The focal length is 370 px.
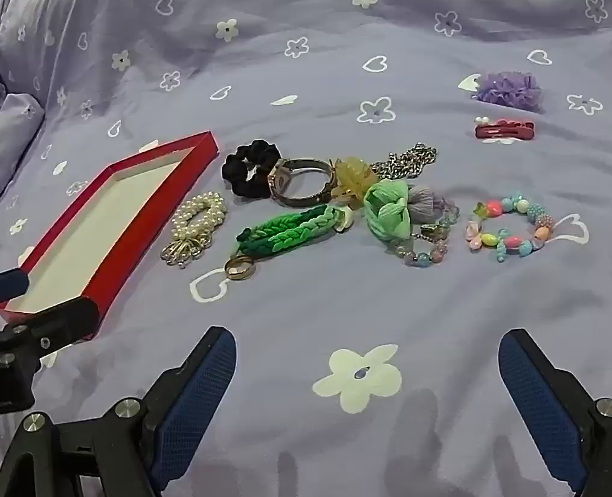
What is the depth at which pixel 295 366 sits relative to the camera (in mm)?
190

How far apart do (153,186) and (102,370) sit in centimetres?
28.5

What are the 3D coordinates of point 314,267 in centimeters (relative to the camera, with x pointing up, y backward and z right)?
(-1.3, -25.4, 0.6)

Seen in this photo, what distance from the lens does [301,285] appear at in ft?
0.795

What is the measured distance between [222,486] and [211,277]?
15.9 centimetres

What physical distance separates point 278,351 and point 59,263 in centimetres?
35.2

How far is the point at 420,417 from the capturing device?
5.79 inches

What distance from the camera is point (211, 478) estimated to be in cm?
15.1

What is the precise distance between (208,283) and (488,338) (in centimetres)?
19.5

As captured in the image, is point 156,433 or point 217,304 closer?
point 156,433

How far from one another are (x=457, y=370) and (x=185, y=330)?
0.167 metres

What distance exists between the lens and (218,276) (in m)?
0.273

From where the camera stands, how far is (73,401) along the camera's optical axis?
0.201 meters

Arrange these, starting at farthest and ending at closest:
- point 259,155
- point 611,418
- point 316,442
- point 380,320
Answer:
point 259,155
point 380,320
point 316,442
point 611,418

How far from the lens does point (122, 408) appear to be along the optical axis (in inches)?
2.97

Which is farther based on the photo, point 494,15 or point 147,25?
point 147,25

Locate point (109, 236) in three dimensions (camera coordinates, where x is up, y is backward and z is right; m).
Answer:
(0.011, -0.387, -0.227)

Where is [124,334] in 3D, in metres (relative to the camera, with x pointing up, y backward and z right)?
(-0.062, -0.242, -0.133)

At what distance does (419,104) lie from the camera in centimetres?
36.9

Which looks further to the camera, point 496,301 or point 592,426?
point 496,301

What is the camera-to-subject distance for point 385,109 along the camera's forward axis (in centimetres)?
38.5

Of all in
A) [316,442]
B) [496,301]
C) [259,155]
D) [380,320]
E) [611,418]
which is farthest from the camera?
[259,155]

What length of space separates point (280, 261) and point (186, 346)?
0.091 meters
